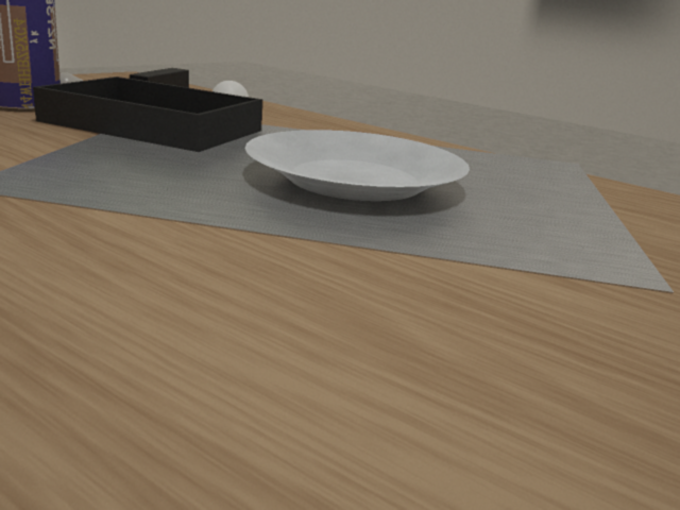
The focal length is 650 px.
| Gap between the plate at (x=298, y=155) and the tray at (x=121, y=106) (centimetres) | 5.3 centimetres |
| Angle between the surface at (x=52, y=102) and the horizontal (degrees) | 90° |
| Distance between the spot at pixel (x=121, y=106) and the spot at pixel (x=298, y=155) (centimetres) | 16.2 centimetres |
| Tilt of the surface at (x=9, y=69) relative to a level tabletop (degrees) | 90° |
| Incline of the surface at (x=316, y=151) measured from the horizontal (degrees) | 26° |
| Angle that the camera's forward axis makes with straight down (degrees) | 68° |
